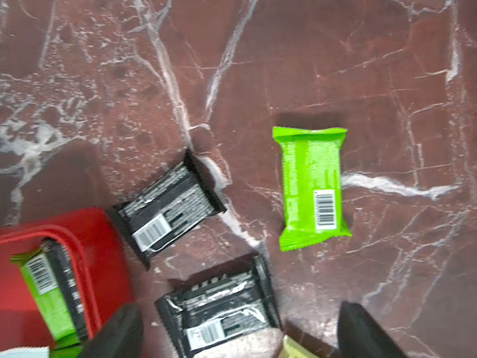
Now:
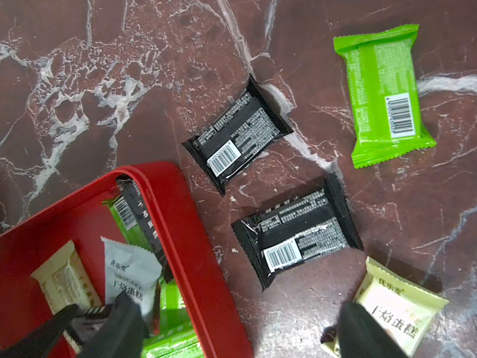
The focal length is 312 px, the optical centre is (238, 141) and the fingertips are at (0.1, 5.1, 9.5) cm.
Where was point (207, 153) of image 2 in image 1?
[134, 225]
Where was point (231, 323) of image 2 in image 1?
out of view
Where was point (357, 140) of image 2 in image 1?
[285, 226]
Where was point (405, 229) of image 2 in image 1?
[319, 308]
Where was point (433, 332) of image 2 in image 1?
out of view
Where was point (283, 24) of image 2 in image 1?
[225, 99]
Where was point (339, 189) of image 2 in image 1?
[266, 269]
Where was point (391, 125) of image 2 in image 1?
[316, 217]
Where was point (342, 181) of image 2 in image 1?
[268, 260]
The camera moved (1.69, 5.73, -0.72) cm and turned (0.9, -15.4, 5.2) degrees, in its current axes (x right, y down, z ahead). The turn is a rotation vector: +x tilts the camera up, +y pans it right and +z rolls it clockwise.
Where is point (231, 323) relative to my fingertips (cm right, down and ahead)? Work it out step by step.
Same point in image 1: out of view, so can't triangulate
Depth ≈ 24.4 cm
Right of the camera ≈ -0.5 cm
Down from the camera ≈ 13.3 cm
From the fingertips = (right, down, depth) - fingertips = (-0.5, 13.3, 24.4) - (0.1, 5.1, 9.5) = (-0.6, 8.2, 14.9) cm
Between the fingers? no
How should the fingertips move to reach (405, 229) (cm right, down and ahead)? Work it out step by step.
Same point in image 1: (319, 308)
Lens distortion: small, but non-square pixels can throw off triangulation
Depth ≈ 22.2 cm
Right of the camera ≈ 12.0 cm
Down from the camera ≈ 5.9 cm
From the fingertips = (right, down, depth) - fingertips = (12.0, 5.9, 22.2) - (0.1, 5.1, 9.5) = (11.9, 0.8, 12.7) cm
Between the fingers? no
